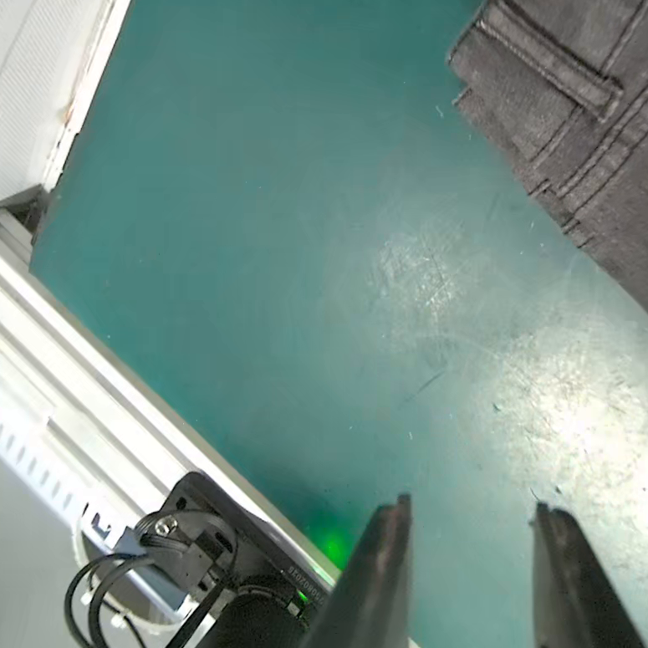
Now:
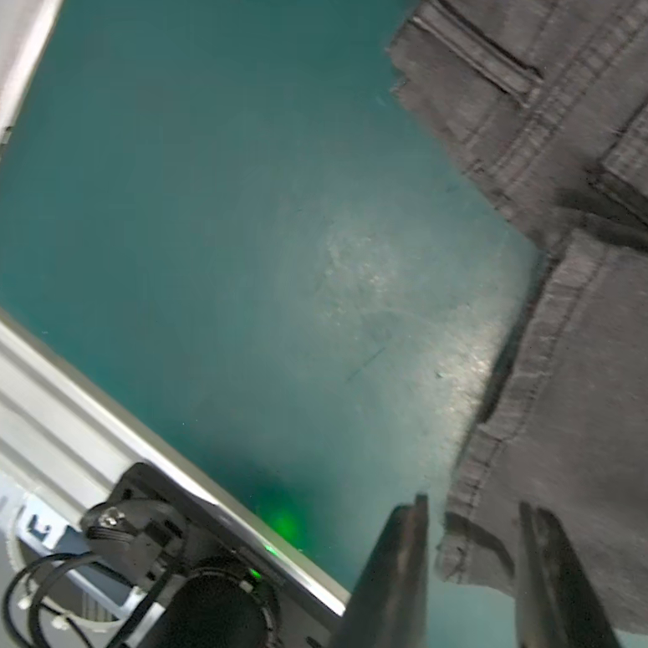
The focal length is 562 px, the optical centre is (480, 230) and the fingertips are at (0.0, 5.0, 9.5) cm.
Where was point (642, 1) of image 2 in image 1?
out of view
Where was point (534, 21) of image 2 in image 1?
[615, 24]
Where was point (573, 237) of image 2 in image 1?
out of view
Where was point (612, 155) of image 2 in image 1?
out of view
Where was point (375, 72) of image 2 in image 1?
[436, 82]
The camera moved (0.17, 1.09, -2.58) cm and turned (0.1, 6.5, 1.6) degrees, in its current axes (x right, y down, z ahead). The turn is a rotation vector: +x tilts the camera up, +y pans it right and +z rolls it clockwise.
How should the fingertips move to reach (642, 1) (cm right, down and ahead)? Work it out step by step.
Match in image 1: out of view, so can't triangulate
Depth ≈ 24.3 cm
Right of the camera ≈ 7.0 cm
Down from the camera ≈ -9.3 cm
From the fingertips = (right, down, depth) − fingertips = (7.0, -9.3, 24.3) − (0.0, 5.0, 9.5) = (7.0, -14.3, 14.8) cm
Between the fingers? no
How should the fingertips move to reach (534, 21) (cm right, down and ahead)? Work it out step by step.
Match in image 1: (615, 24)
Lens distortion: small
With the camera's turn undone = (615, 24) rotated by (-0.1, -6.5, -1.6) degrees = (543, 26)
Parallax in x = 543 − 534 = 9 px, too small to triangulate
Depth ≈ 25.2 cm
Right of the camera ≈ 2.4 cm
Down from the camera ≈ -8.8 cm
From the fingertips = (right, down, depth) − fingertips = (2.4, -8.8, 25.2) − (0.0, 5.0, 9.5) = (2.4, -13.8, 15.7) cm
Between the fingers? no
